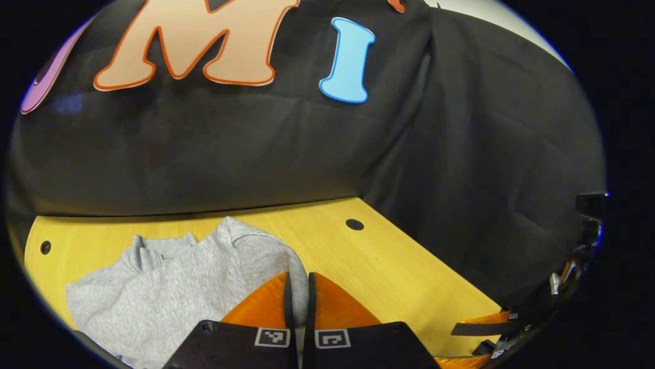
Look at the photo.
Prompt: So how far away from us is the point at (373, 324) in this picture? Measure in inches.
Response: The depth is 2.8 inches.

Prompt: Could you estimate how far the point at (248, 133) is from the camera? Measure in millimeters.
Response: Approximately 350 millimeters.

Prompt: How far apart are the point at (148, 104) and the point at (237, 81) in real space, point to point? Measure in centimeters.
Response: 16.2 centimeters or so.

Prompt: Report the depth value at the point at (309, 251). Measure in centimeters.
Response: It's roughly 39.0 centimeters from the lens.

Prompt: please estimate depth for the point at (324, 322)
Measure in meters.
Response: 0.073 meters, roughly.

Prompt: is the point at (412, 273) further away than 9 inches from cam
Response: yes

